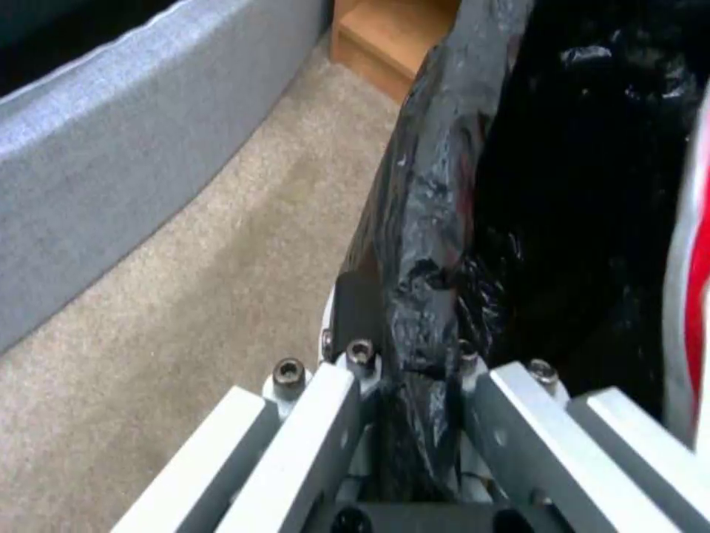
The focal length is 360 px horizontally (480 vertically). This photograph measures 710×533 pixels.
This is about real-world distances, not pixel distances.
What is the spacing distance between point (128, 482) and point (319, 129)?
474 mm

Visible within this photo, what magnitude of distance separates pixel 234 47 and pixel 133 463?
15.81 inches

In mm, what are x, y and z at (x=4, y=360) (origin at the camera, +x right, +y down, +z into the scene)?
(-399, 80, 405)

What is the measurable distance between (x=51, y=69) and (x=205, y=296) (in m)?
0.238

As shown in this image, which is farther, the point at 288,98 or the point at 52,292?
the point at 288,98

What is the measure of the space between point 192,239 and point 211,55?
7.37 inches

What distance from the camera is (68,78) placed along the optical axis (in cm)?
35.0

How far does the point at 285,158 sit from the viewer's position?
60.0 centimetres

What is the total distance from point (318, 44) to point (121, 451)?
631 mm

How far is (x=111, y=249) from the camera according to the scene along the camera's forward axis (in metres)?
0.452

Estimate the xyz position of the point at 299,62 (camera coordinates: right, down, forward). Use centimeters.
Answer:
(-10.5, -28.8, 67.5)

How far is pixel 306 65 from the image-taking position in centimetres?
70.5

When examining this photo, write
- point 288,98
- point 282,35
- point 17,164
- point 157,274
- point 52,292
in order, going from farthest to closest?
point 288,98, point 282,35, point 157,274, point 52,292, point 17,164

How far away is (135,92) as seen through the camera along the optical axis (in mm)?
383

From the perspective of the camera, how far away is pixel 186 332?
45.3cm

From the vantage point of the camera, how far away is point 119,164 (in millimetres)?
405

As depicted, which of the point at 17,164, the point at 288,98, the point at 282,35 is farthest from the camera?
the point at 288,98

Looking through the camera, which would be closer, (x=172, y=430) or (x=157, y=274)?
(x=172, y=430)

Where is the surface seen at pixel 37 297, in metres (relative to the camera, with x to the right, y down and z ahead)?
(-0.361, 0.026, 0.405)

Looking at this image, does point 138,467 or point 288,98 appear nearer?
point 138,467

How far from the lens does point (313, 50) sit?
72.9cm

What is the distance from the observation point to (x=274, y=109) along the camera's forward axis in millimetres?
641

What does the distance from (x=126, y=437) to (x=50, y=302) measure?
0.155m
